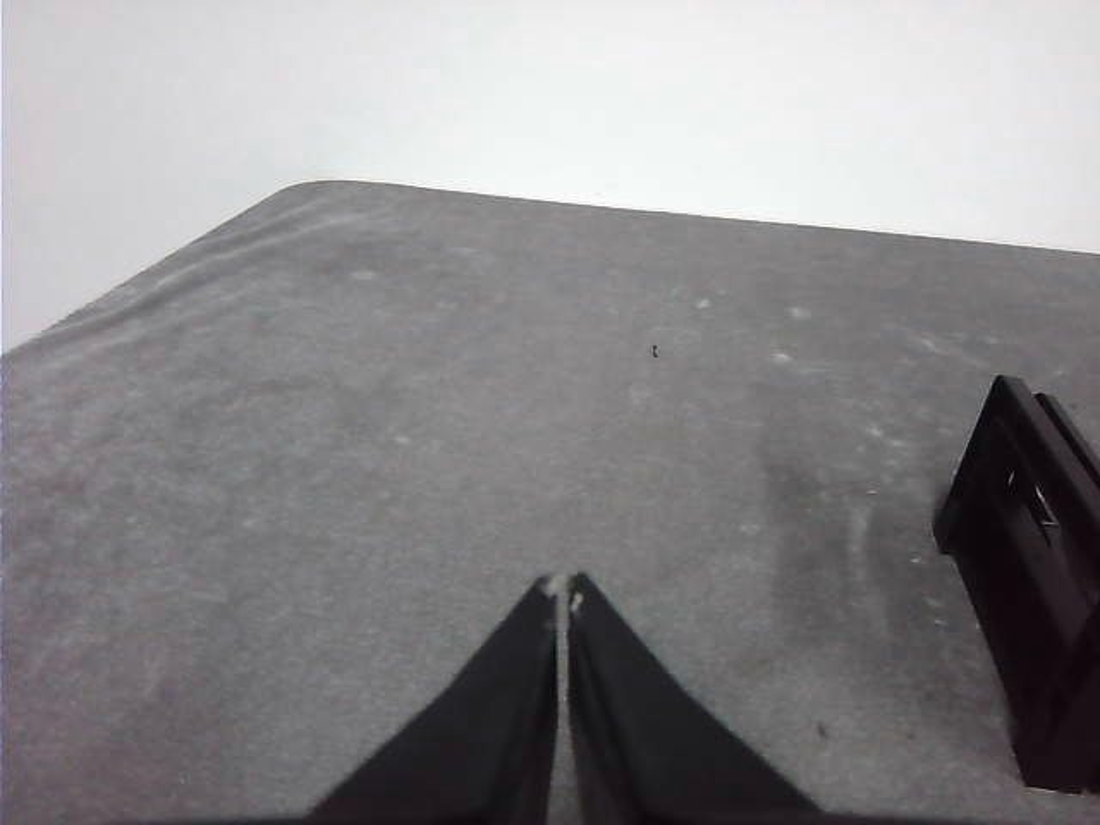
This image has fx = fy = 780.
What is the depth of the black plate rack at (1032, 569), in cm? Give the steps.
Actual span ~ 13.3 cm
Edges: (1016, 378), (1016, 762)
Span in the image = 762 - 378 = 384 px
Distance from the camera = focal length * actual span / span in the image = 780 * 13.3 / 384 = 27.0 cm
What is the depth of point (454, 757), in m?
0.075
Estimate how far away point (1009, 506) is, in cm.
28.4
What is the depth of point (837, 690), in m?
0.266
